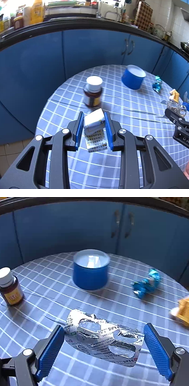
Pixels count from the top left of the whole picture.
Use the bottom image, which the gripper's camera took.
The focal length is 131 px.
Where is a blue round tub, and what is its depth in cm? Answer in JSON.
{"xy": [90, 272], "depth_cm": 23.7}
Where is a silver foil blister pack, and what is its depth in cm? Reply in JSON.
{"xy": [104, 338], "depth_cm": 10.8}
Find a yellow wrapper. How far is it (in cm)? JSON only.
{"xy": [187, 312], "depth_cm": 21.7}
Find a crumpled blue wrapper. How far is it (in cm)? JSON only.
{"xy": [146, 284], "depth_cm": 25.7}
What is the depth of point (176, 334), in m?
0.21
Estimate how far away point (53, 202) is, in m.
0.30
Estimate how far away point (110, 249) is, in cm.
52.1
